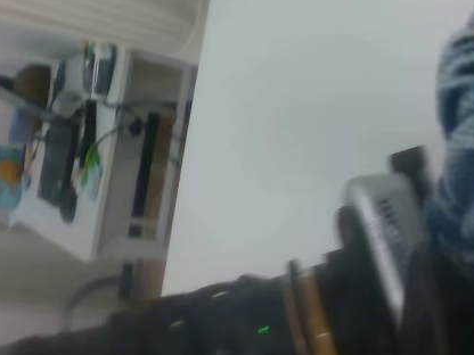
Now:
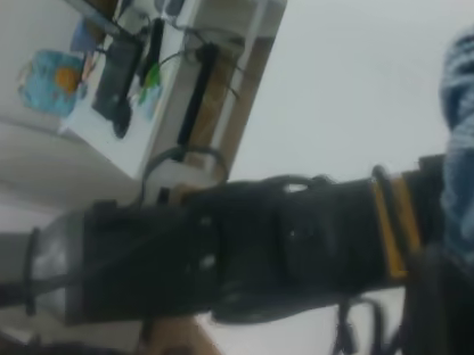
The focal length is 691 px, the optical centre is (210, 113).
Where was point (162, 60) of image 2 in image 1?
[98, 140]
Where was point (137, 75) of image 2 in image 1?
[77, 157]
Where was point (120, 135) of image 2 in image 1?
[68, 220]
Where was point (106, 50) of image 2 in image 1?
[44, 137]
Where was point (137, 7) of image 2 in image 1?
[68, 90]
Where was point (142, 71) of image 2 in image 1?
[81, 152]
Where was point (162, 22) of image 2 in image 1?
[93, 102]
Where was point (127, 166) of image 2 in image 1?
[79, 250]
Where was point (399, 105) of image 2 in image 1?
[301, 156]
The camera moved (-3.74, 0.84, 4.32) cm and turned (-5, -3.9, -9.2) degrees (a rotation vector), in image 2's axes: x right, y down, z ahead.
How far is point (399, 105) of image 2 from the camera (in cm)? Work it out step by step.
Same point in image 1: (301, 156)
Lens distortion: small
Corrected for the turn = (301, 156) rotated by (5, 3.9, 9.2) degrees = (346, 114)
Disparity in x = 346 − 399 = -53 px
Pixels from centre = 346 − 210 = 136 px
Depth = (focal length × move right − pixels from centre × move ahead) ÷ disparity = (691 × (-3.74) − 136 × 4.32) ÷ (-53) = (-2584.34 − 587.52) ÷ (-53) = -3171.86 ÷ (-53) = 59.8 cm
